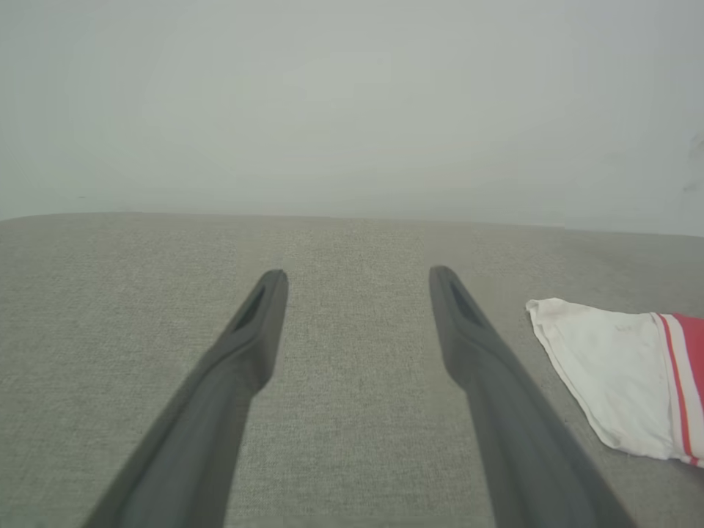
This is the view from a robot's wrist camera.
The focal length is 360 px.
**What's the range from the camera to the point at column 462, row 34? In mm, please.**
I'd say 489 mm.

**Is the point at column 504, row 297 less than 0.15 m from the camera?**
no

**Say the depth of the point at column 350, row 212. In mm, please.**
Roughly 639 mm.

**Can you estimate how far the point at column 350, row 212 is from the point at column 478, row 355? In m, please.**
I'd say 0.577 m.

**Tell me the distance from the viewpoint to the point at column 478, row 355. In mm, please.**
Depth: 73 mm.

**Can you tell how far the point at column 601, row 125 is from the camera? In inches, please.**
Maybe 22.5 in.

